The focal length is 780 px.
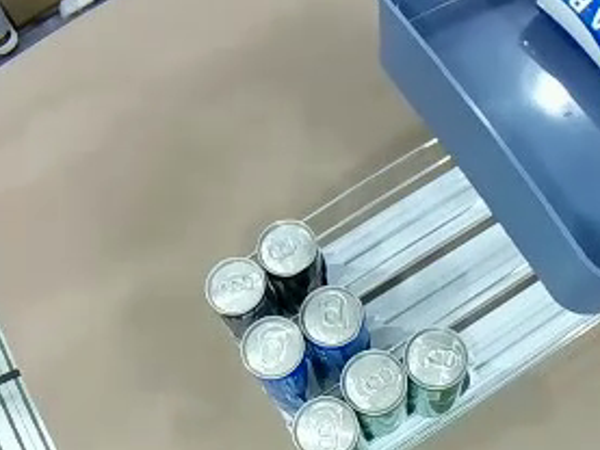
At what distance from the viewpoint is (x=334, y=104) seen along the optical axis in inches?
34.11

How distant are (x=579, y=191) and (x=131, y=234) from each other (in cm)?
49.2

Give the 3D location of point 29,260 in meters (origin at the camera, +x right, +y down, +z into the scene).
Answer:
(-0.305, 0.033, 0.845)

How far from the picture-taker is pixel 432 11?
57.7 centimetres

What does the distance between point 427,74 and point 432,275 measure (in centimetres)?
30.7

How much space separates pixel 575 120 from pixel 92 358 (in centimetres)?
52.7

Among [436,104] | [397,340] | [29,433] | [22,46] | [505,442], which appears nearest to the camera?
[436,104]

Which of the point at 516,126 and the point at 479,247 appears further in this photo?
the point at 479,247

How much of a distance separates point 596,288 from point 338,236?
0.39m

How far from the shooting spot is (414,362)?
23.51 inches

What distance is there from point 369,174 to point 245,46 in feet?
0.75

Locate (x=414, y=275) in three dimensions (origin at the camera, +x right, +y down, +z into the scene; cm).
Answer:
(11.3, 5.0, 76.6)

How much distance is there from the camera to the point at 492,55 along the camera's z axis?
0.57 metres

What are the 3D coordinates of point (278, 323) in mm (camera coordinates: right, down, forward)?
(-18, 78, 621)

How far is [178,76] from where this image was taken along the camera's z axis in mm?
913

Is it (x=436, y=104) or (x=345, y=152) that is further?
(x=345, y=152)

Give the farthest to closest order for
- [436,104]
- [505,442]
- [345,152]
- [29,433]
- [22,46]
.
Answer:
1. [22,46]
2. [29,433]
3. [345,152]
4. [505,442]
5. [436,104]

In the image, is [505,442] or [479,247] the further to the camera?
[479,247]

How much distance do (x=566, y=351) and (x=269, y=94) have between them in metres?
0.43

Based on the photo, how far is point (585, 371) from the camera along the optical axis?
707 mm

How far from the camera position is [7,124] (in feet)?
3.04

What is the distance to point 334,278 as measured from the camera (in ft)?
2.55

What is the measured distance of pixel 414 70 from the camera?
0.52 metres
